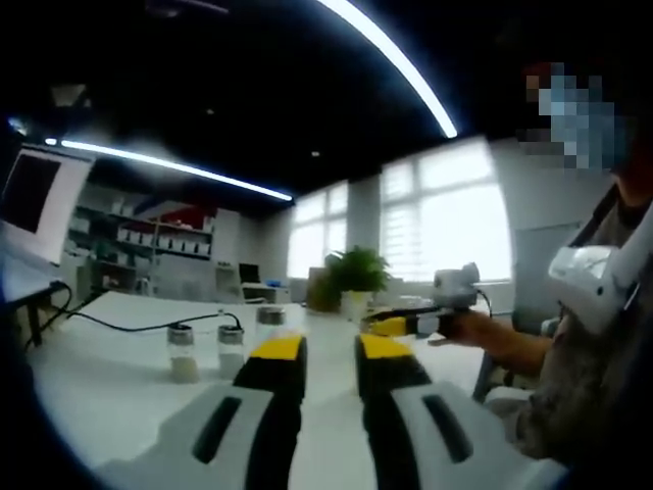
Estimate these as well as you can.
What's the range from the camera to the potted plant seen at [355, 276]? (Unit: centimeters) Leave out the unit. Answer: 109
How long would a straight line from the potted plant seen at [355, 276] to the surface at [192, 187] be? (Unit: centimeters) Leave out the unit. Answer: 511
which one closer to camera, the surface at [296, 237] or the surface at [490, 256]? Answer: surface at [490, 256]
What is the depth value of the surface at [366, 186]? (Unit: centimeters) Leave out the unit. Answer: 334
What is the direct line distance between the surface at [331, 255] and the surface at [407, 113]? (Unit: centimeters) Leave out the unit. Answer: 220
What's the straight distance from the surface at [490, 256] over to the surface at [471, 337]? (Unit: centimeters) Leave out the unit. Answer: 217
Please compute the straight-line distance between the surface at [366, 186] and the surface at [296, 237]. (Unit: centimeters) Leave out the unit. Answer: 199
